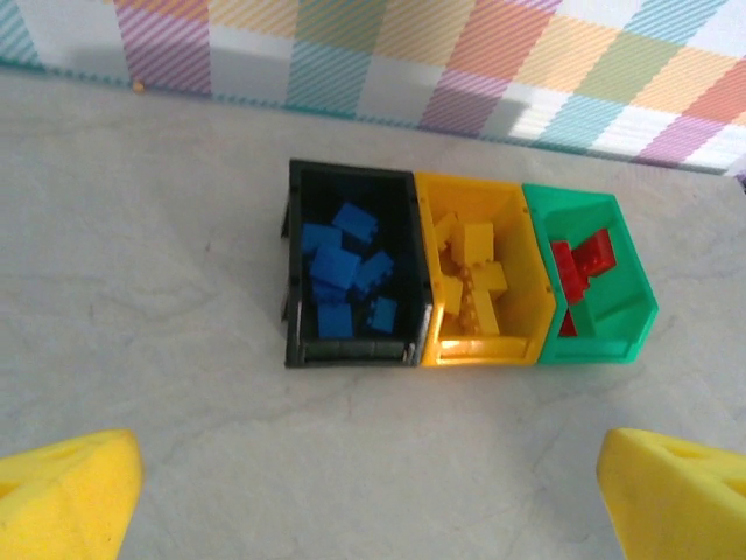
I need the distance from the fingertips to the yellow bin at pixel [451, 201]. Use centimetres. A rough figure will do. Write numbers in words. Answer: forty-one centimetres
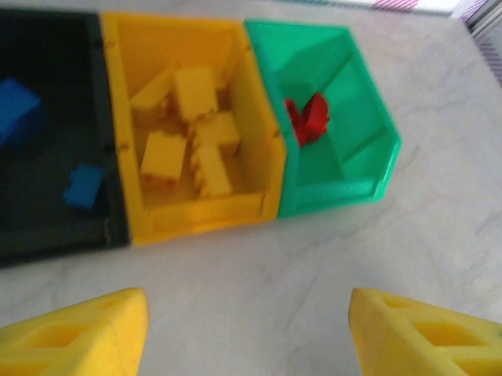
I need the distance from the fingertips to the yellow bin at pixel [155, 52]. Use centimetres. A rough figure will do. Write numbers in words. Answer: twenty-six centimetres
